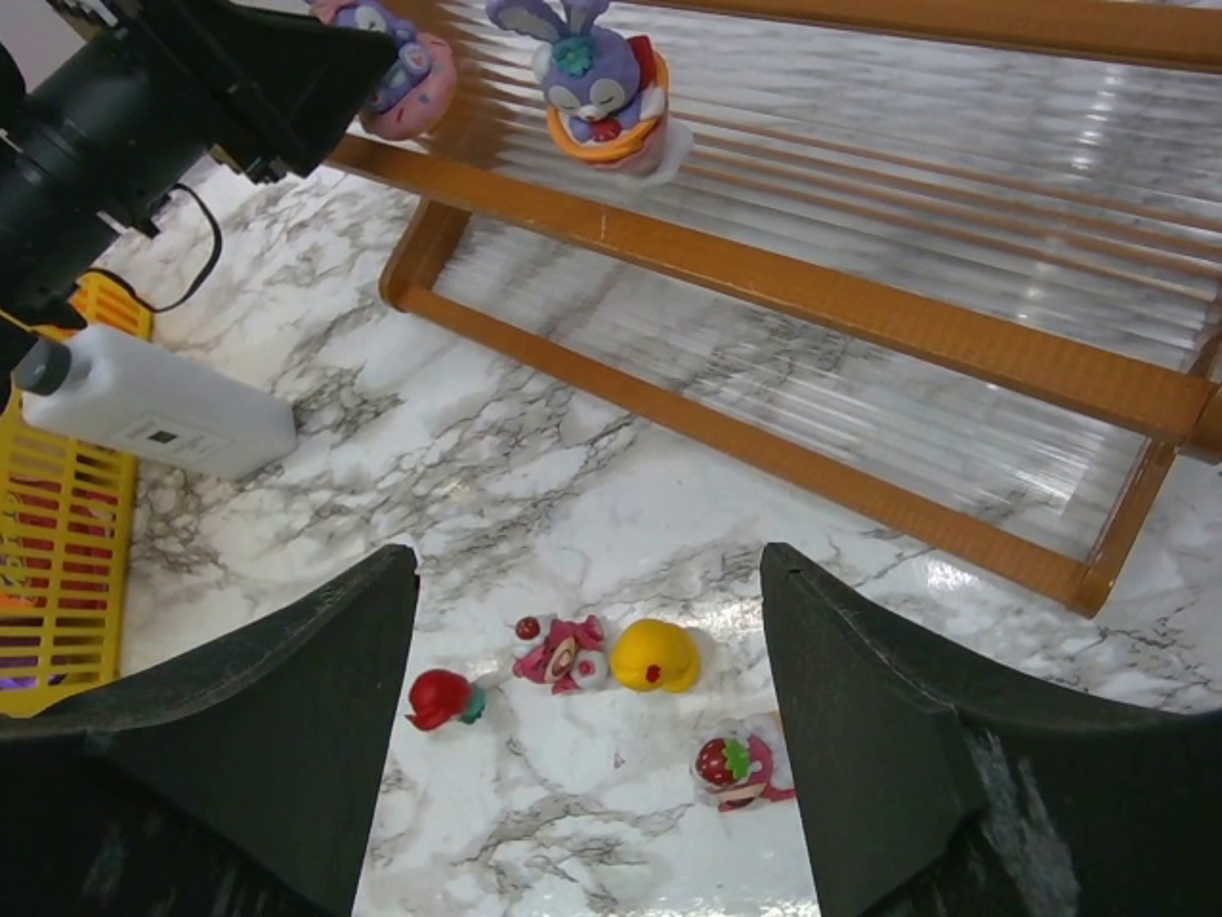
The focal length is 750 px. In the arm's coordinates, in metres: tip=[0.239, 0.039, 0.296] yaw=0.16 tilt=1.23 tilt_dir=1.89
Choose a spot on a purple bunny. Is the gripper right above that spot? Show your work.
Purple bunny: pixel (587, 67)
Where the gripper would land: (825, 652)
Error right in the image ~ -0.026 m
Error up in the image ~ 0.190 m
Image right, in the arm's axes = (cos(yaw), sin(yaw)) = (cos(0.16), sin(0.16)) = (0.987, 0.159)
Image up, in the arm's axes = (-sin(yaw), cos(yaw)) = (-0.159, 0.987)
Move = error right * image right + error up * image up = -0.026 * (0.987, 0.159) + 0.190 * (-0.159, 0.987) = (-0.056, 0.183) m
Target = tip + move = (0.239, 0.039) + (-0.056, 0.183) = (0.183, 0.222) m
Length of the move = sqrt((-0.056)**2 + 0.183**2) = 0.191 m
Lined up (within 0.02 m)? 0.191 >= 0.02, so no
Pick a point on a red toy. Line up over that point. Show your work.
Red toy: pixel (443, 696)
Where the gripper would land: (825, 652)
Error right in the image ~ -0.213 m
Error up in the image ~ -0.018 m
Image right, in the arm's axes = (cos(yaw), sin(yaw)) = (cos(0.16), sin(0.16)) = (0.987, 0.159)
Image up, in the arm's axes = (-sin(yaw), cos(yaw)) = (-0.159, 0.987)
Move = error right * image right + error up * image up = -0.213 * (0.987, 0.159) + (-0.018) * (-0.159, 0.987) = (-0.207, -0.052) m
Target = tip + move = (0.239, 0.039) + (-0.207, -0.052) = (0.032, -0.013) m
Length of the move = sqrt((-0.207)**2 + (-0.052)**2) = 0.213 m
Lined up before the move (within 0.02 m)? 0.213 >= 0.02, so no
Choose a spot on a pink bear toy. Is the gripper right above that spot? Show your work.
Pink bear toy: pixel (562, 654)
Where the gripper would land: (825, 652)
Error right in the image ~ -0.134 m
Error up in the image ~ 0.002 m
Image right, in the arm's axes = (cos(yaw), sin(yaw)) = (cos(0.16), sin(0.16)) = (0.987, 0.159)
Image up, in the arm's axes = (-sin(yaw), cos(yaw)) = (-0.159, 0.987)
Move = error right * image right + error up * image up = -0.134 * (0.987, 0.159) + 0.002 * (-0.159, 0.987) = (-0.133, -0.019) m
Target = tip + move = (0.239, 0.039) + (-0.133, -0.019) = (0.106, 0.020) m
Length of the move = sqrt((-0.133)**2 + (-0.019)**2) = 0.134 m
Lined up (within 0.02 m)? 0.134 >= 0.02, so no
